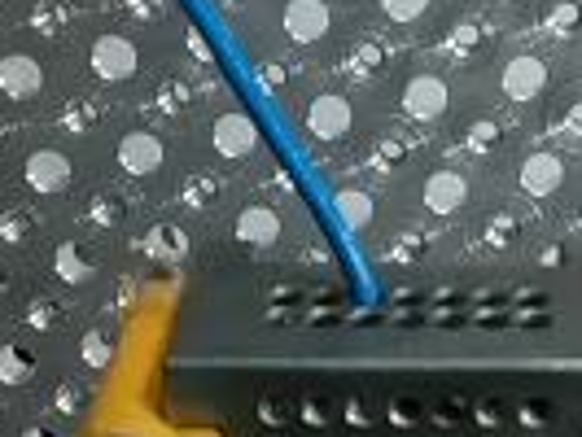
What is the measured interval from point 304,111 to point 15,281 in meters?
0.076

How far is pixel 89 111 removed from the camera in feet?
0.962

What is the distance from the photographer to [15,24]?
288mm

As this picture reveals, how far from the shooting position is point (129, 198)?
29.8 cm

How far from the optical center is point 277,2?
0.960ft

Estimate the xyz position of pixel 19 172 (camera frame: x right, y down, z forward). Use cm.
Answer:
(-5.9, -1.0, 29.6)

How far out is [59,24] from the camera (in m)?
0.287

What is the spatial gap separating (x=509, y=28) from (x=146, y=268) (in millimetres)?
96

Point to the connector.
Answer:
[409,360]

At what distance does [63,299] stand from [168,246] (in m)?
0.032

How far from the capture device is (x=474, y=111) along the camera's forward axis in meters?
0.292

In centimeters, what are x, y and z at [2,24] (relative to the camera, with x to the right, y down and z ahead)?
(-6.1, -4.1, 28.8)

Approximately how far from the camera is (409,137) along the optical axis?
0.296 metres

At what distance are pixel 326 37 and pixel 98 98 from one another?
51 mm

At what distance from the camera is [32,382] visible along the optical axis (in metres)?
0.312
